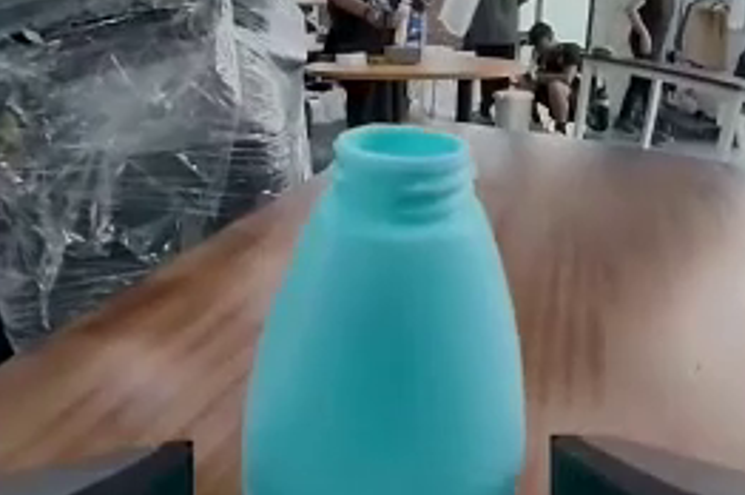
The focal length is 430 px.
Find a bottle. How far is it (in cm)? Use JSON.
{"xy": [382, 467], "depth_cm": 7.0}
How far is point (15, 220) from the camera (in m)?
0.46
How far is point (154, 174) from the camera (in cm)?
46.2
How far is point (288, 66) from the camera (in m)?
0.62
